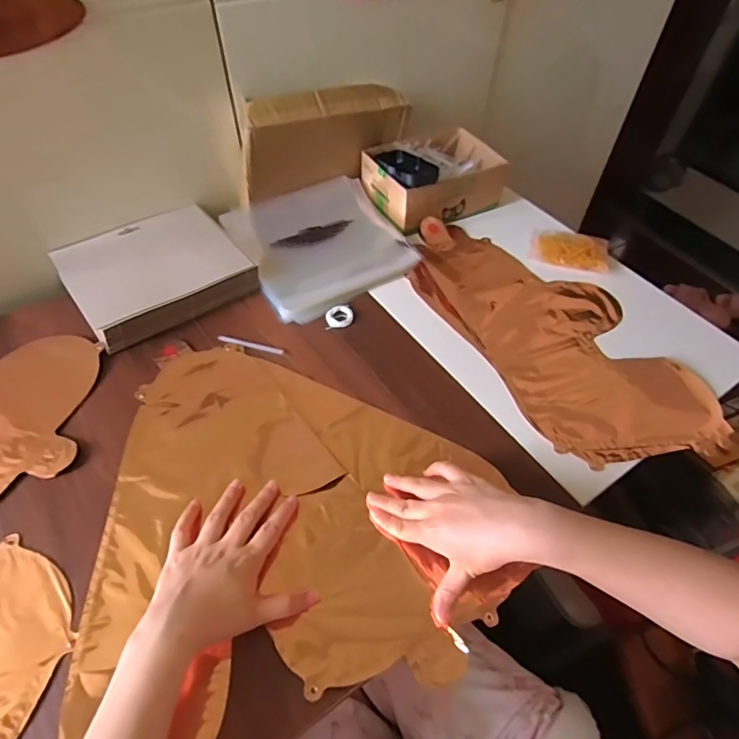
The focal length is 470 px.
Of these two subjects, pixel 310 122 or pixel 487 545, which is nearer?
pixel 487 545

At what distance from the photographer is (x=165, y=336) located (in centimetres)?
57.3

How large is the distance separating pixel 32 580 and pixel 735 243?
2.702m

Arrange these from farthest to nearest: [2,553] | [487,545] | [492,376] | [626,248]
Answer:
[626,248]
[492,376]
[2,553]
[487,545]

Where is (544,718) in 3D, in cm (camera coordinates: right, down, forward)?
(17.8, 35.4, 44.4)

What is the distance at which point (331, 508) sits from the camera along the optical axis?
435mm

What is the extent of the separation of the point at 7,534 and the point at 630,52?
52.77 inches

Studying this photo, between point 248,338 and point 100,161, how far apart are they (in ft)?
1.584

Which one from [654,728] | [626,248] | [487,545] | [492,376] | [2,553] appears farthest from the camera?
[626,248]

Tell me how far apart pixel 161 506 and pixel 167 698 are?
0.173 metres

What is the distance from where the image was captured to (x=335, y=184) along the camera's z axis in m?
0.750

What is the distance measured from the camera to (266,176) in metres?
0.677

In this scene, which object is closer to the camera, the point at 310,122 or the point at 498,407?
the point at 498,407

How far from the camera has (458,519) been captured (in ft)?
1.196

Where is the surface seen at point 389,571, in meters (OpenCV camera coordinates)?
(0.018, 0.178, 0.402)

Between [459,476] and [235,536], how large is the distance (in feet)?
0.659

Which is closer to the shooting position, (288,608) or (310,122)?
(288,608)

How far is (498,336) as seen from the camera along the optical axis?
0.570 m

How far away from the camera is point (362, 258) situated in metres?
0.665

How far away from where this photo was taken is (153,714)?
0.947 ft

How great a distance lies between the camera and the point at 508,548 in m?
0.345

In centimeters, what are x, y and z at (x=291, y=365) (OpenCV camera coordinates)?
(-8.8, -0.3, 54.6)

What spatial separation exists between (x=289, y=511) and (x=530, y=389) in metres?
0.298
